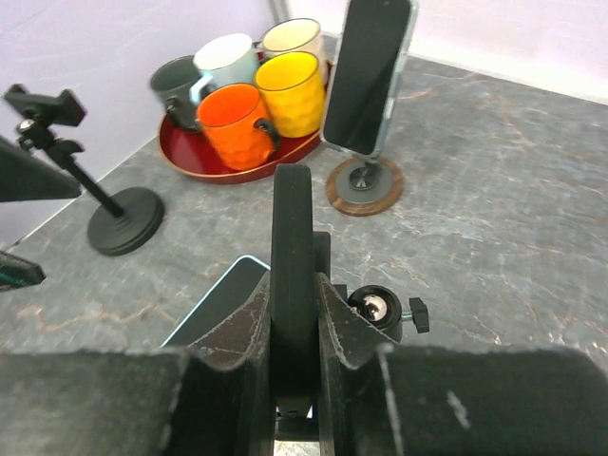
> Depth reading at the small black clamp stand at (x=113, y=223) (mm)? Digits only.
504
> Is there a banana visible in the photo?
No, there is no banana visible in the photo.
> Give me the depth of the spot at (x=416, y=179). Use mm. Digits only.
442
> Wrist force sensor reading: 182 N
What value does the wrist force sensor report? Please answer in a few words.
182 N
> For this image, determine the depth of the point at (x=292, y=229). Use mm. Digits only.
107
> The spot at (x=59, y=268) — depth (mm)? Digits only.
505
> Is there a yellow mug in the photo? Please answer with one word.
Yes
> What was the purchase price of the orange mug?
Cannot be determined from the photo.
